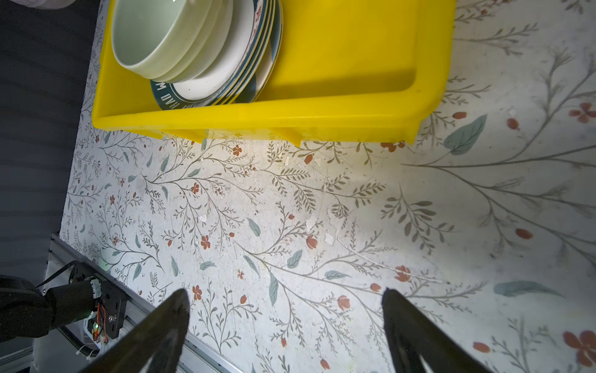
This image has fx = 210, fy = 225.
Seen from the camera, the spot at column 391, row 338 lies at a depth of 89mm.
Of the spot at column 123, row 216 and the spot at column 515, row 355, the one in front from the camera's view is the spot at column 515, row 355.
The camera sees the spot at column 379, row 24 at a depth of 193mm.
Along the camera's viewing axis, the spot at column 525, row 137 is 143mm out.
The 3D distance between the spot at column 123, row 216 and the spot at column 379, row 24 comes to 479mm.
Between the spot at column 56, row 18 and the spot at column 488, row 181, the one lying at greater depth is the spot at column 56, row 18.
The segment joining the spot at column 488, row 181 and the spot at column 56, row 18 has a length of 905mm.
The spot at column 525, row 137 and the spot at column 515, row 355 are 135mm apart.
